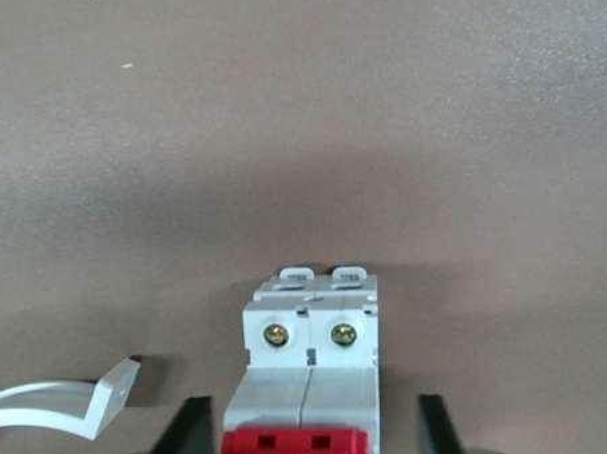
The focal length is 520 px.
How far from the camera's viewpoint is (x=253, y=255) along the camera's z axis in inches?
7.06

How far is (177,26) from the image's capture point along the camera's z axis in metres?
0.169

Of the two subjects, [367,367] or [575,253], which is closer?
[367,367]

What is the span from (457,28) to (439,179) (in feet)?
0.155

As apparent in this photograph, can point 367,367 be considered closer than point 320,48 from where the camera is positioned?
Yes

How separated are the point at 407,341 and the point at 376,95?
0.084 m

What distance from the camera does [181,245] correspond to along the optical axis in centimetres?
18.2

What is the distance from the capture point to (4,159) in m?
0.186

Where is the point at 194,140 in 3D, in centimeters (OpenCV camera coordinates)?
(-3.6, -2.9, 17.5)

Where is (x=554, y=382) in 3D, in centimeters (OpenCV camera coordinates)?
(8.7, 5.4, 17.2)

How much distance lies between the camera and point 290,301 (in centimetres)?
14.6

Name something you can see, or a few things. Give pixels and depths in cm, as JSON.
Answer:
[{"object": "white-grey breaker", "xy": [309, 362], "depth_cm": 13.5}]

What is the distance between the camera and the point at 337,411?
0.392 feet

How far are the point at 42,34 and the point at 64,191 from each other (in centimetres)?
5.2

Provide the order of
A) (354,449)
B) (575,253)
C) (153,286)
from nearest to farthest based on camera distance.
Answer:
(354,449)
(575,253)
(153,286)

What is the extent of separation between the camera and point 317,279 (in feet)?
0.559

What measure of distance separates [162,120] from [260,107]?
0.033m

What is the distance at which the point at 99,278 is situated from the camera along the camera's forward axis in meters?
0.189
